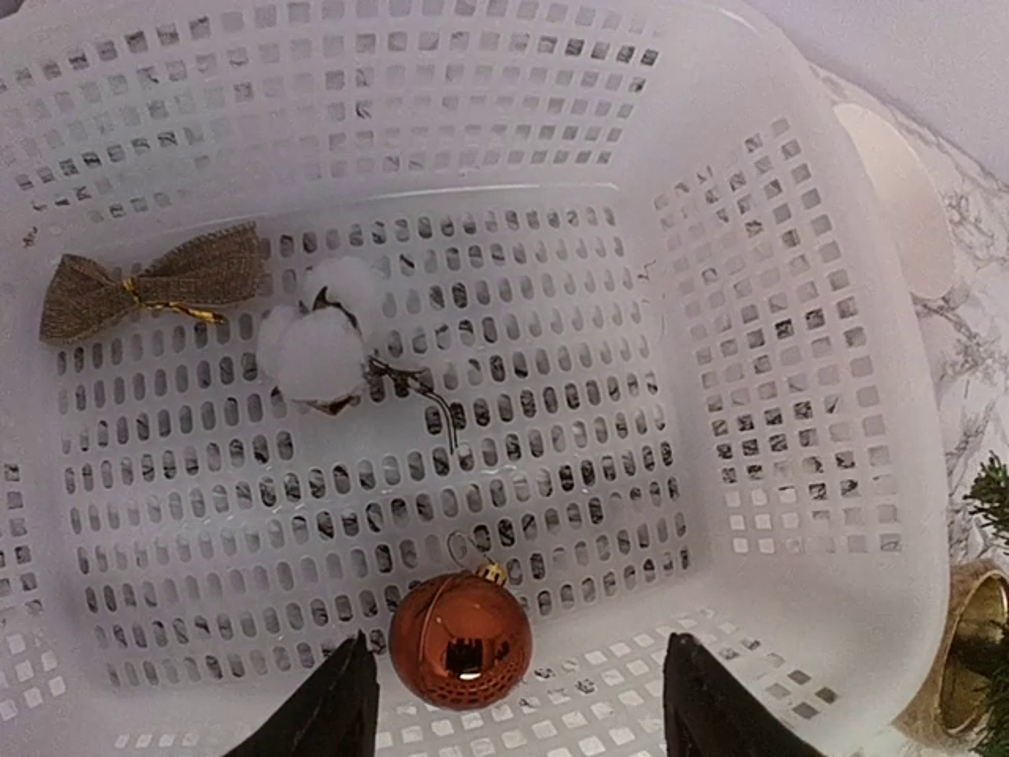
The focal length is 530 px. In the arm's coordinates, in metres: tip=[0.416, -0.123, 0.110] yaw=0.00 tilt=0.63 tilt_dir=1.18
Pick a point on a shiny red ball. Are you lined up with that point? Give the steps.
Shiny red ball: pixel (459, 639)
Spot straight below the gripper: (461, 589)
Error right in the picture ≈ -0.002 m
Error up in the picture ≈ -0.016 m
Picture right, in the arm's axes = (cos(yaw), sin(yaw)) = (cos(0.00), sin(0.00)) = (1.000, 0.000)
Picture up, in the arm's axes = (-sin(yaw), cos(yaw)) = (0.000, 1.000)
Move = error right · picture right + error up · picture up = -0.002 · (1.000, 0.000) + (-0.016) · (0.000, 1.000) = (-0.002, -0.016) m
Target = tip + move = (0.416, -0.123) + (-0.002, -0.016) = (0.414, -0.139) m
Distance to move = √((-0.002)² + (-0.016)²) = 0.016 m
Lined up (within 0.02 m)? 0.016 < 0.02, so yes
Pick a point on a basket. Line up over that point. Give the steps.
Basket: pixel (883, 473)
Spot straight below the gripper: (461, 589)
Error right in the picture ≈ 0.135 m
Error up in the picture ≈ 0.030 m
Picture right, in the arm's axes = (cos(yaw), sin(yaw)) = (cos(0.00), sin(0.00)) = (1.000, 0.000)
Picture up, in the arm's axes = (-sin(yaw), cos(yaw)) = (0.000, 1.000)
Move = error right · picture right + error up · picture up = 0.135 · (1.000, 0.000) + 0.030 · (0.000, 1.000) = (0.135, 0.030) m
Target = tip + move = (0.416, -0.123) + (0.135, 0.030) = (0.551, -0.093) m
Distance to move = √(0.135² + 0.030²) = 0.138 m
Lined up to begin with (within 0.02 m)? 0.138 ≥ 0.02, so no
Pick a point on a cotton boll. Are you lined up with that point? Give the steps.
Cotton boll: pixel (320, 344)
Spot straight below the gripper: (461, 589)
Error right in the picture ≈ -0.044 m
Error up in the picture ≈ 0.077 m
Picture right, in the arm's axes = (cos(yaw), sin(yaw)) = (cos(0.00), sin(0.00)) = (1.000, 0.000)
Picture up, in the arm's axes = (-sin(yaw), cos(yaw)) = (0.000, 1.000)
Move = error right · picture right + error up · picture up = -0.044 · (1.000, 0.000) + 0.077 · (0.000, 1.000) = (-0.044, 0.077) m
Target = tip + move = (0.416, -0.123) + (-0.044, 0.077) = (0.372, -0.046) m
Distance to move = √((-0.044)² + 0.077²) = 0.089 m
Lined up (within 0.02 m)? 0.089 ≥ 0.02, so no
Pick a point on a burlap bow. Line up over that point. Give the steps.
Burlap bow: pixel (150, 284)
Spot straight below the gripper: (461, 589)
Error right in the picture ≈ -0.117 m
Error up in the picture ≈ 0.105 m
Picture right, in the arm's axes = (cos(yaw), sin(yaw)) = (cos(0.00), sin(0.00)) = (1.000, 0.000)
Picture up, in the arm's axes = (-sin(yaw), cos(yaw)) = (0.000, 1.000)
Move = error right · picture right + error up · picture up = -0.117 · (1.000, 0.000) + 0.105 · (0.000, 1.000) = (-0.117, 0.105) m
Target = tip + move = (0.416, -0.123) + (-0.117, 0.105) = (0.299, -0.018) m
Distance to move = √((-0.117)² + 0.105²) = 0.157 m
Lined up to begin with (within 0.02 m)? 0.157 ≥ 0.02, so no
